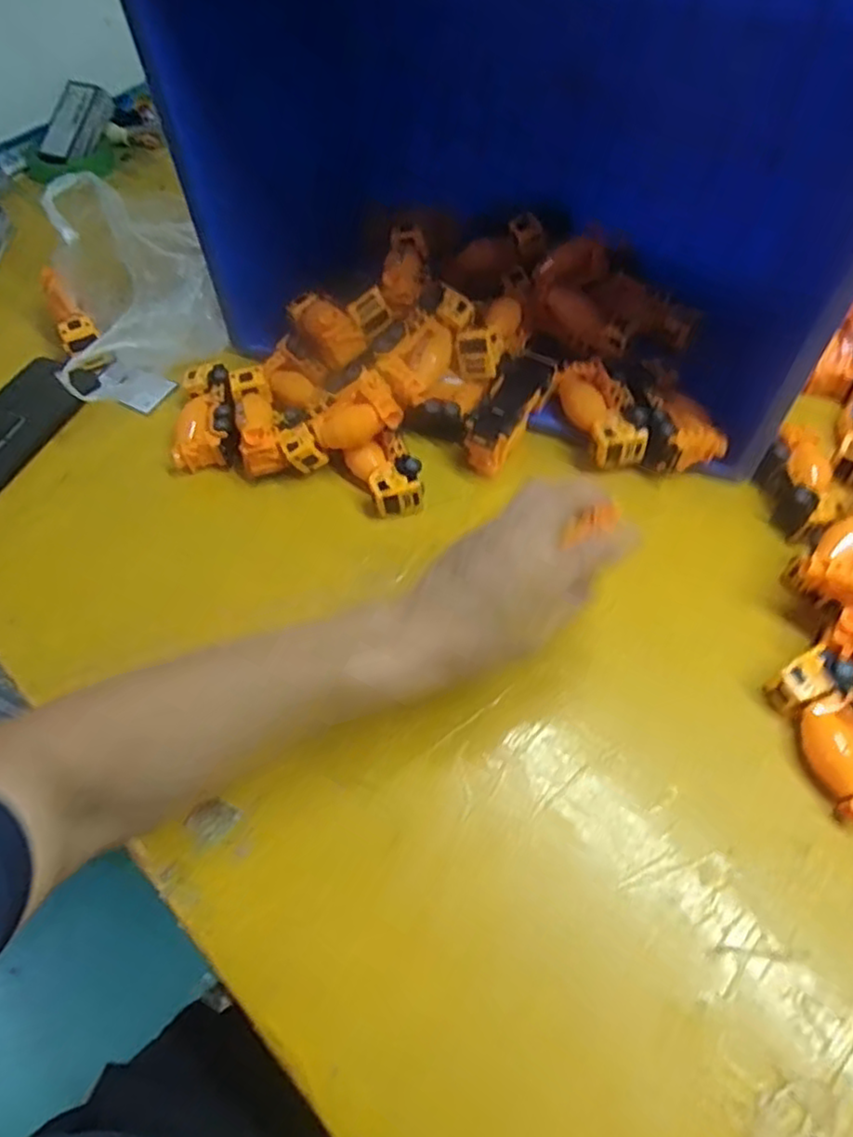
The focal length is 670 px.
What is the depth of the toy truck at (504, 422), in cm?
57.6
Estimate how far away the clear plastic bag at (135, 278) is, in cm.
62.5
